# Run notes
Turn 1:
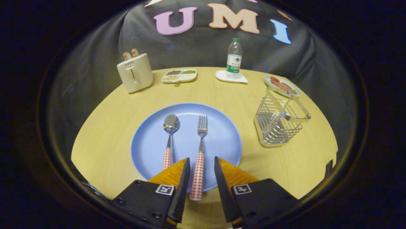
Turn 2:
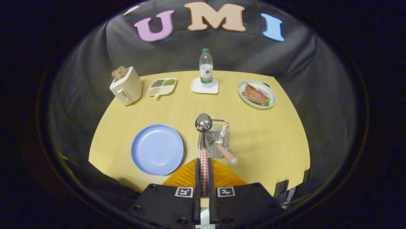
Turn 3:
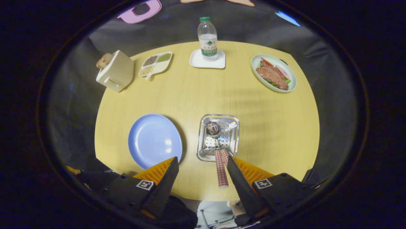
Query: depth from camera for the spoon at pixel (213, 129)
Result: 257 millimetres
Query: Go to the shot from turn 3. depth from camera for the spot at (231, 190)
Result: 245 millimetres
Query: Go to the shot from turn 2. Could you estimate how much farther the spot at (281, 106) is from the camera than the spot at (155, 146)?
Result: 94 millimetres
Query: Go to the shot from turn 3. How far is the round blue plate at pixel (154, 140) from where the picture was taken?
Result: 302 millimetres
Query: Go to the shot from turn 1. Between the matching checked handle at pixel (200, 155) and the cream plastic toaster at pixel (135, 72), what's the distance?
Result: 403 millimetres
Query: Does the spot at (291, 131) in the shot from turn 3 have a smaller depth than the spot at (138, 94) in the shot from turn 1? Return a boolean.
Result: true
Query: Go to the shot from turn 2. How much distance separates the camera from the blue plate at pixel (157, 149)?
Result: 327 millimetres
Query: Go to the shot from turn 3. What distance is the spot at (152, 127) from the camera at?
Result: 310 millimetres
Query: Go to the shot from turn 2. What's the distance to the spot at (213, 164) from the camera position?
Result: 125 millimetres
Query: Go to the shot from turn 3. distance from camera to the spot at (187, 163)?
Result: 281 millimetres
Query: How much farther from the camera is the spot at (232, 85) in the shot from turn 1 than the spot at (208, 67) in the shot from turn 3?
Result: 52 millimetres
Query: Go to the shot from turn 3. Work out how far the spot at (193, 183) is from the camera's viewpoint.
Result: 262 millimetres
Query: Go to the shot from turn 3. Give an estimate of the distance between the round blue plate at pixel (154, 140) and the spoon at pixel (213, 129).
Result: 195 millimetres
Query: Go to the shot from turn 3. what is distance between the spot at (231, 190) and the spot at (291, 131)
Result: 299 millimetres
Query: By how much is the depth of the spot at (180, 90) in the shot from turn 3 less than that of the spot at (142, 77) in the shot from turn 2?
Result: 317 millimetres
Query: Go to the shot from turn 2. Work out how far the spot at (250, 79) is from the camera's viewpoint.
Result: 562 millimetres
